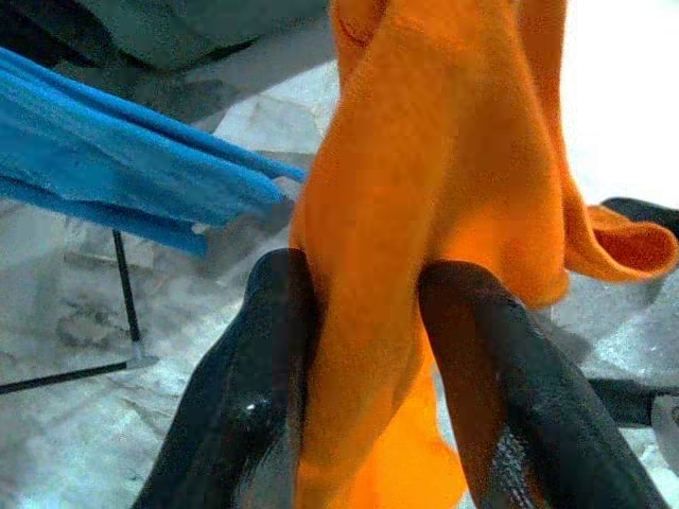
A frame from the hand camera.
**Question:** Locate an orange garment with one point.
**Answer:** [424, 203]

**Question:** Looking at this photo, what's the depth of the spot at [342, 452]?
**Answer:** 8.4 centimetres.

